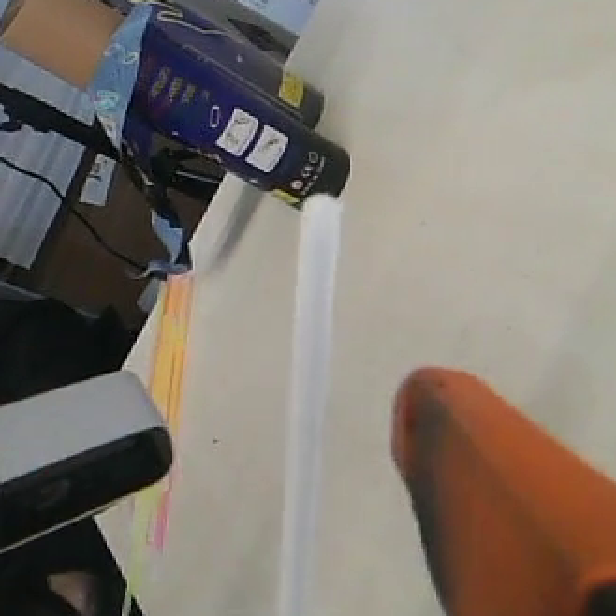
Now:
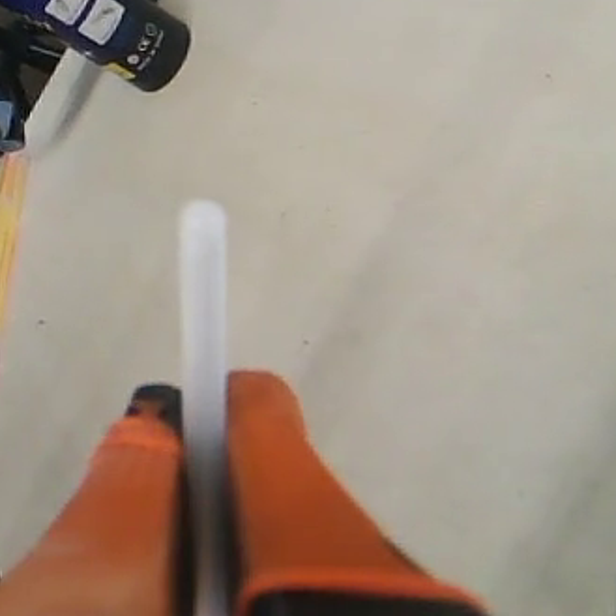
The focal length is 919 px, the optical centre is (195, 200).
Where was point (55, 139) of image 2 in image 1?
[217, 261]
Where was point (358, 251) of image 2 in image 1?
[545, 368]
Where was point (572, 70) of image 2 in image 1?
out of view
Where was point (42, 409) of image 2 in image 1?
[221, 528]
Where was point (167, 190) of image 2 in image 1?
[336, 309]
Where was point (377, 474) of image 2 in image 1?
hidden
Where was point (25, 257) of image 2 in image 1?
[194, 377]
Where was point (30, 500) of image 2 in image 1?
out of view
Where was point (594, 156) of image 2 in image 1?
out of view
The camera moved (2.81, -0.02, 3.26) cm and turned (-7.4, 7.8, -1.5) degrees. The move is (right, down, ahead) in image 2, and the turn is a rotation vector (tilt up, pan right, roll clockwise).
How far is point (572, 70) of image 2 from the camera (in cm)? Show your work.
Match in image 1: out of view, so can't triangulate
Estimated depth ~ 42.4 cm
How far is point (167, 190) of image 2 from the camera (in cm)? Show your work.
Match in image 1: (336, 309)
Lens distortion: small
With the camera's turn undone = (336, 309) rotated by (7.4, -7.8, 1.5) degrees = (208, 191)
Shift in x = 208 - 167 = 41 px
Pixels from centre = 208 - 195 = 13 px
Depth = (focal length * move right - pixels from centre * move ahead) / shift = (919 * 2.81 - 13 * 3.26) / 41 = (2582.39 - 42.38) / 41 = 2540.01 / 41 = 62.0 cm
